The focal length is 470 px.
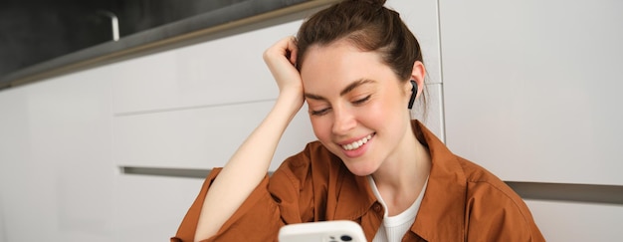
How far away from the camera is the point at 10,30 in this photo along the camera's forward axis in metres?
2.07

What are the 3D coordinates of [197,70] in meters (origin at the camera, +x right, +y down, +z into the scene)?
(-0.28, -0.12, 1.15)

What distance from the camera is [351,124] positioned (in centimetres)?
67

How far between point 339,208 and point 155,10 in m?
1.55

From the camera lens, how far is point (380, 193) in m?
0.80

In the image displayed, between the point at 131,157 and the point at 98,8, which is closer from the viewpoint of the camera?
the point at 131,157

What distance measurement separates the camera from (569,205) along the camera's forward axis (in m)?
0.72

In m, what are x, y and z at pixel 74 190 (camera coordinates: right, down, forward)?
(-0.77, 0.23, 1.53)

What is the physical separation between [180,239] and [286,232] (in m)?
0.37

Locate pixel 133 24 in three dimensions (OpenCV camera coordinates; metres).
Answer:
(-0.80, -0.44, 2.13)

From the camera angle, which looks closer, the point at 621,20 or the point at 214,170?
the point at 621,20

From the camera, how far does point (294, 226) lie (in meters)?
0.43

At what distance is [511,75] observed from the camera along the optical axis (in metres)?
0.74

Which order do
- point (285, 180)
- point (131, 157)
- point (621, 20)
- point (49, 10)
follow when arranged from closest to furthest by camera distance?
point (621, 20) < point (285, 180) < point (131, 157) < point (49, 10)

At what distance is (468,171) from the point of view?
0.71 meters

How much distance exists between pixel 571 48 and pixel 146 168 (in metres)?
1.10

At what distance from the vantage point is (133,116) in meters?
1.31

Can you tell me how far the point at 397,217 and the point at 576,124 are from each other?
0.97 feet

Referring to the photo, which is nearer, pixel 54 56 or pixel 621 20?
pixel 621 20

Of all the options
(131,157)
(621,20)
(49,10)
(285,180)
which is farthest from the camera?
(49,10)

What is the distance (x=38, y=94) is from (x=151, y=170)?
1.99 feet

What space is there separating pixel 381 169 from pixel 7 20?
2001 mm

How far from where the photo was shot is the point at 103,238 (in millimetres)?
1412
